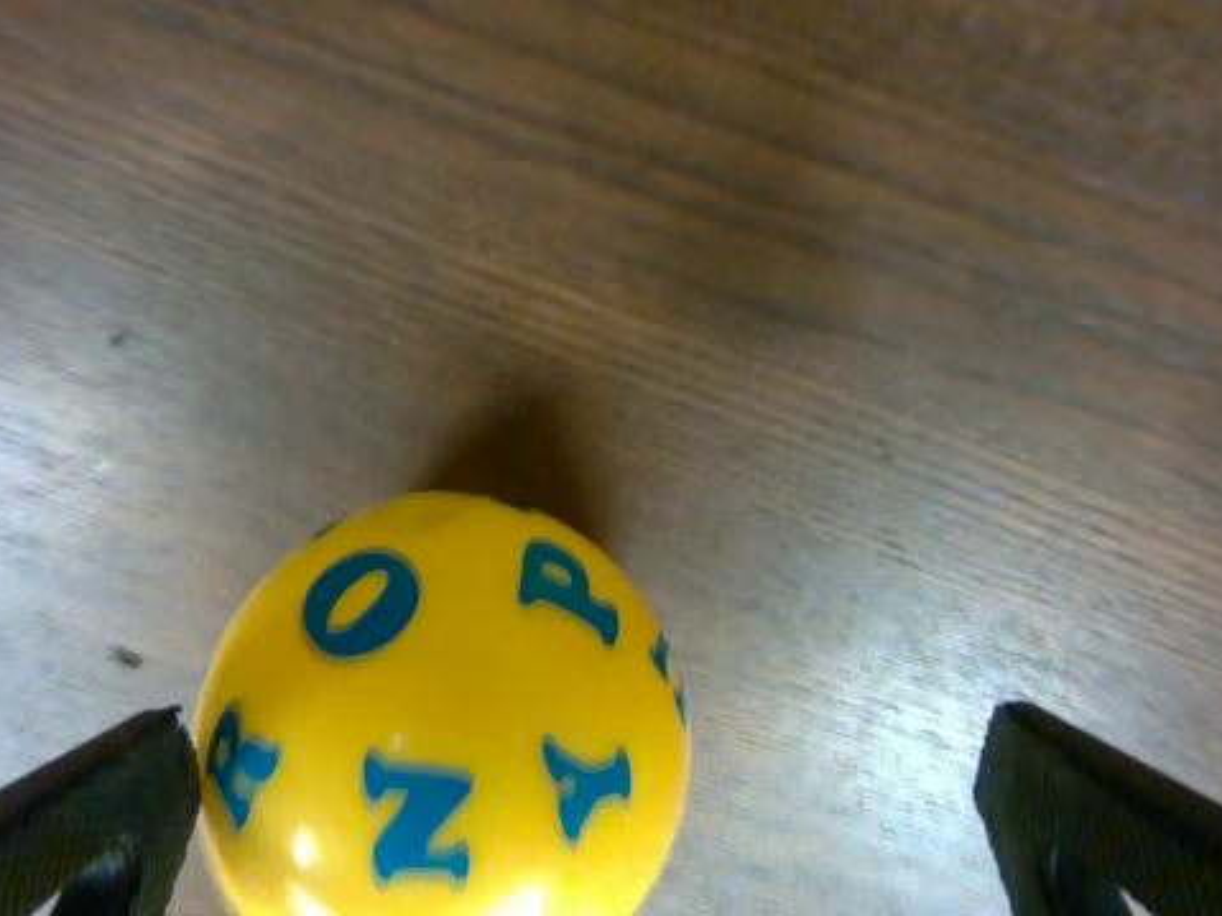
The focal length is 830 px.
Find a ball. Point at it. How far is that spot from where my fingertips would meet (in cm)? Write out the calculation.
Where the fingertips would meet: at (587, 751), depth ≈ 9.5 cm
Ball: at (442, 713), depth ≈ 8.6 cm
Ahead = object depth - fingertip depth = 8.6 - 9.5 = -0.9 cm
Right of the fingertips ≈ -1.5 cm
Down from the fingertips ≈ -0.7 cm
Straight-line distance = √(ahead² + right² + down²) = √((-0.9)² + (-1.5)² + (-0.7)²) = 1.9 cm
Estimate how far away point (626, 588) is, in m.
0.11
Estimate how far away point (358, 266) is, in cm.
12.2
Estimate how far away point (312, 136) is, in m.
0.12
